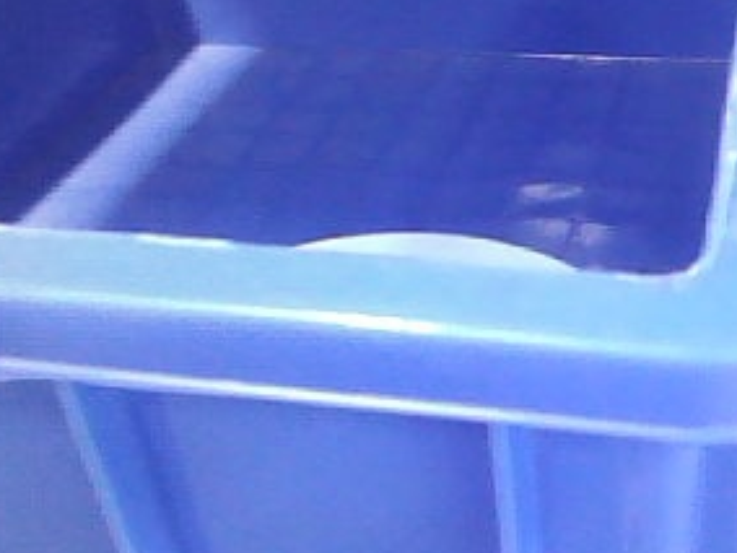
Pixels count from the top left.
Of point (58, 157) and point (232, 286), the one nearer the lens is point (232, 286).
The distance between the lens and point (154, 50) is 26.5 inches.
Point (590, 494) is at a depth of 7.4 inches.
